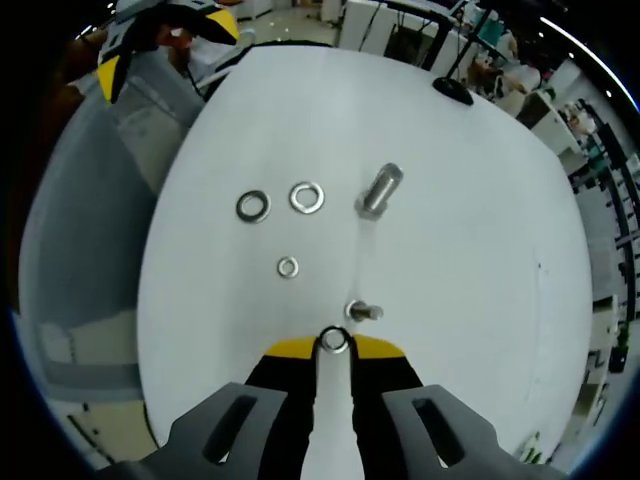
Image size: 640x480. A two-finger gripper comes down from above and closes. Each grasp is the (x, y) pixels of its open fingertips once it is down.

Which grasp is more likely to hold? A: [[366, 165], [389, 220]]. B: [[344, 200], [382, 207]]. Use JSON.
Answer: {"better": "A", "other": "finger_hits_object"}

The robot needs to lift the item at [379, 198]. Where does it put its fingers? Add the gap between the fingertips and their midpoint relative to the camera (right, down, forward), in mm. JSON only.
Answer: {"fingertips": [[362, 185], [398, 194]], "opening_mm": 34, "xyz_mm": [48, -48, 181]}

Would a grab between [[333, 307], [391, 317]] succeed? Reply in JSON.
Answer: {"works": true}

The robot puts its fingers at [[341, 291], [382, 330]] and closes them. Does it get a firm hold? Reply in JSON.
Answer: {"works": true}

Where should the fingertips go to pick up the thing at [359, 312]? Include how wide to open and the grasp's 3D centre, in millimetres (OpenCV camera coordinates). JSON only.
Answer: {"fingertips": [[361, 342], [365, 280]], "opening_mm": 49, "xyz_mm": [28, 52, 157]}

